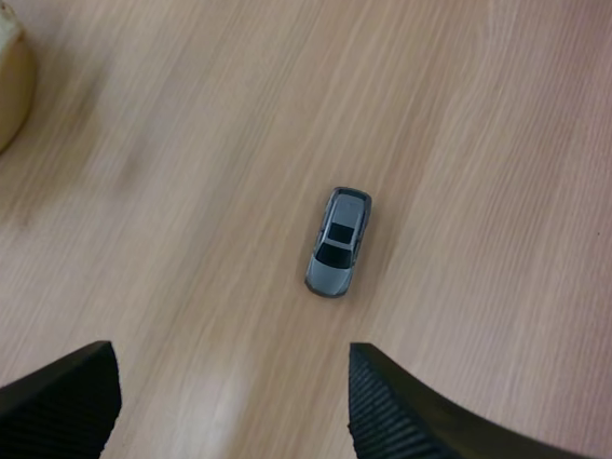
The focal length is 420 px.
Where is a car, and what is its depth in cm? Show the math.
Pixel: (347, 215)
Edges: (323, 296), (353, 189)
Apparent size = sqrt((353 - 323)^2 + (296 - 189)^2) = 111 px
Physical size: about 6.7 cm
Depth = focal length * physical size / apparent size = 420 * 6.7 / 111 = 25.4 cm
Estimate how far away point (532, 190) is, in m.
0.270
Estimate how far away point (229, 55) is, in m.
0.285
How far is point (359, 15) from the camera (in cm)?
28.9
